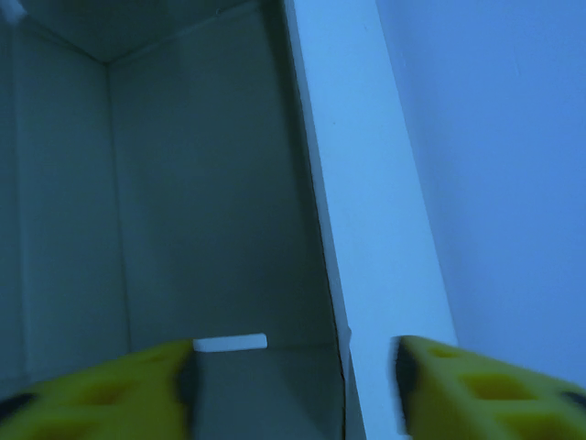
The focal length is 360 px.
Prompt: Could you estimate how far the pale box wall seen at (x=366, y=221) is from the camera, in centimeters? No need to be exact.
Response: 36 centimetres

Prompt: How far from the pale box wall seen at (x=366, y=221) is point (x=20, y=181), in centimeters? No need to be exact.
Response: 29 centimetres

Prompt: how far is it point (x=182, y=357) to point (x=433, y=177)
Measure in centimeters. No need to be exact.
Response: 45 centimetres

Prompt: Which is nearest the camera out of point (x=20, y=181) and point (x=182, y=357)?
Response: point (x=182, y=357)

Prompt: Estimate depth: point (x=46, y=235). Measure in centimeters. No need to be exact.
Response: 15 centimetres

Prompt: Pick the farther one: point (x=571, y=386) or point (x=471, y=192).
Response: point (x=471, y=192)

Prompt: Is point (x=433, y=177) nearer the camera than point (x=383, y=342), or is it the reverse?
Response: point (x=383, y=342)

